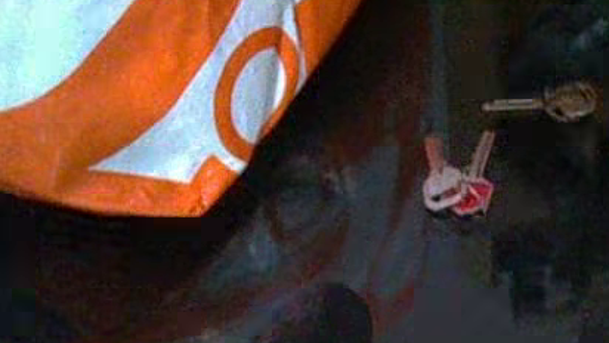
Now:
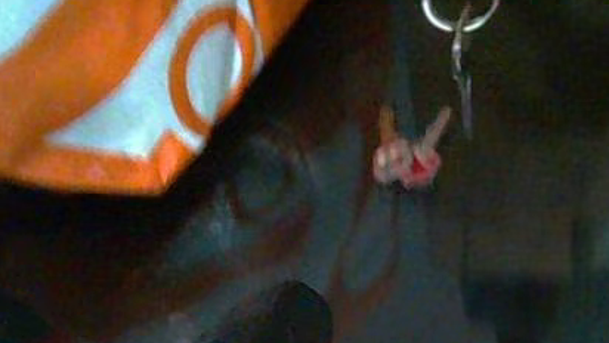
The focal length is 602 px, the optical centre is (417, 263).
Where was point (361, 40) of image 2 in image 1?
[403, 58]
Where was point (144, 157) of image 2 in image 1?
[186, 182]
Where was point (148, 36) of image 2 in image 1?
[196, 64]
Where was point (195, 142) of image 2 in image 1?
[237, 165]
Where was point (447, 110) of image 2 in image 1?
[490, 135]
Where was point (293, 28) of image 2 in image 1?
[334, 43]
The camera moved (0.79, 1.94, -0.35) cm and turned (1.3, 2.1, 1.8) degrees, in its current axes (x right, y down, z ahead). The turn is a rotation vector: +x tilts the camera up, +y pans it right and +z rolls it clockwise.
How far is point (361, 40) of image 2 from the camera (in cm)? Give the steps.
Same point in image 1: (403, 58)
Lens distortion: small
Without the rotation = (403, 58) rotated by (-1.3, -2.1, -1.8) degrees = (375, 74)
Disparity in y = 74 − 40 = 34 px
Pixels from centre = 74 − 263 = -189 px
Depth = (focal length × move down − pixels from centre × move ahead) ÷ disparity = (602 × 1.94 − (-189) × (-0.35)) ÷ 34 = (1167.88 − 66.15) ÷ 34 = 1101.73 ÷ 34 = 32.4 cm
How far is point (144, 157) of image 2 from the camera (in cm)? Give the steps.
Same point in image 1: (186, 182)
Lens distortion: small
Without the rotation = (186, 182) rotated by (-1.3, -2.1, -1.8) degrees = (159, 202)
Disparity in y = 202 − 157 = 45 px
Pixels from centre = 202 − 263 = -61 px
Depth = (focal length × move down − pixels from centre × move ahead) ÷ disparity = (602 × 1.94 − (-61) × (-0.35)) ÷ 45 = (1167.88 − 21.35) ÷ 45 = 1146.53 ÷ 45 = 25.5 cm
